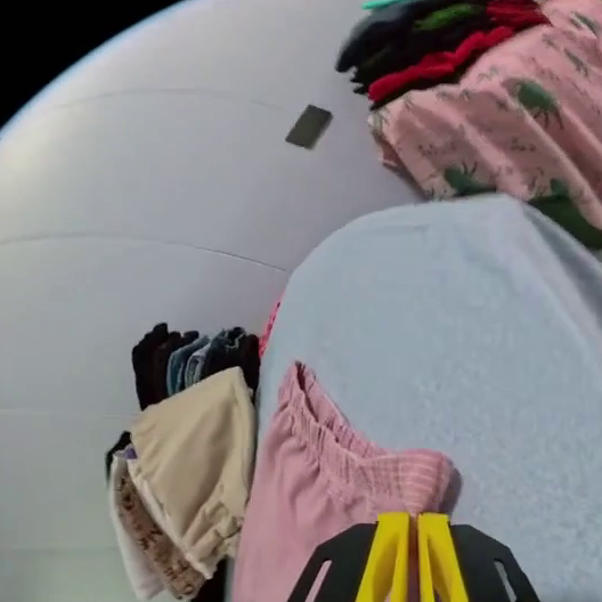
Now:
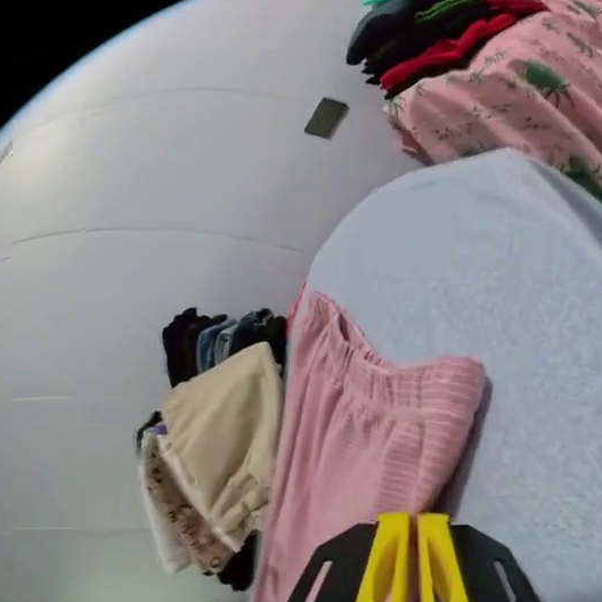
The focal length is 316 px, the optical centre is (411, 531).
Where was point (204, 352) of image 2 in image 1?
[175, 374]
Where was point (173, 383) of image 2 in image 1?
[143, 405]
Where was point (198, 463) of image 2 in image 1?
[169, 490]
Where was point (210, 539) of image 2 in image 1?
[182, 566]
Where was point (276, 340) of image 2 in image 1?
[248, 364]
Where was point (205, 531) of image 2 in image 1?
[177, 558]
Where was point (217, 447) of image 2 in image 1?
[188, 475]
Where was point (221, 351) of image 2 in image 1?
[192, 374]
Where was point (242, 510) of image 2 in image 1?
[214, 538]
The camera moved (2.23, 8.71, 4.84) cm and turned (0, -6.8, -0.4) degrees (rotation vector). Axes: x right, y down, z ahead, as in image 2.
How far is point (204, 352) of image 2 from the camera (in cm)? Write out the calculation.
Same point in image 1: (175, 374)
Lens distortion: too large to triangulate
Depth: about 82.8 cm
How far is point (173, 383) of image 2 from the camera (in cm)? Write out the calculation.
Same point in image 1: (143, 405)
Lens distortion: too large to triangulate
Depth: about 86.0 cm
